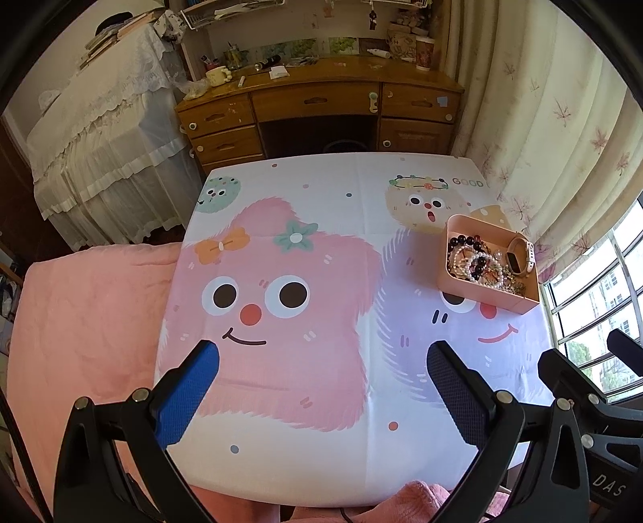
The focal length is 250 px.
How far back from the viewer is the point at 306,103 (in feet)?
2.587

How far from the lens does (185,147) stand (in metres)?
0.985

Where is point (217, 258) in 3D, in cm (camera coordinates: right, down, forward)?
(-18.2, -2.7, 41.2)

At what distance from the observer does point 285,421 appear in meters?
0.279

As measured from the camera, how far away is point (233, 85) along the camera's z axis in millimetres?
754

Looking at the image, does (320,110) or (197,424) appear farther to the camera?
(320,110)

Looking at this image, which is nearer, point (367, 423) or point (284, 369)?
point (367, 423)

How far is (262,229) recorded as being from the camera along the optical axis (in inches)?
17.02

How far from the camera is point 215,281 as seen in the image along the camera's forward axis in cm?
39.0

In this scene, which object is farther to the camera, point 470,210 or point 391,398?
point 470,210

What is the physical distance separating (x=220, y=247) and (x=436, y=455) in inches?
18.92

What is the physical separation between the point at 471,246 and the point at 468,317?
0.123 m

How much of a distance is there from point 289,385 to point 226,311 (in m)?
0.148

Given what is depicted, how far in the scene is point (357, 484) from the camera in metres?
0.228

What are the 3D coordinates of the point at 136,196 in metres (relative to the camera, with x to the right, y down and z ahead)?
(-0.989, -0.409, 1.012)

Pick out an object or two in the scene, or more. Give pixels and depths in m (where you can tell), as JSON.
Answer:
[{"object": "pink blanket", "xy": [80, 322]}, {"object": "cartoon cloth", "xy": [281, 322], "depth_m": 0.346}, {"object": "wooden desk", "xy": [318, 109], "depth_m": 0.810}]

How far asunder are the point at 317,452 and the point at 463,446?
0.657 feet

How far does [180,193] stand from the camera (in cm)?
104.5
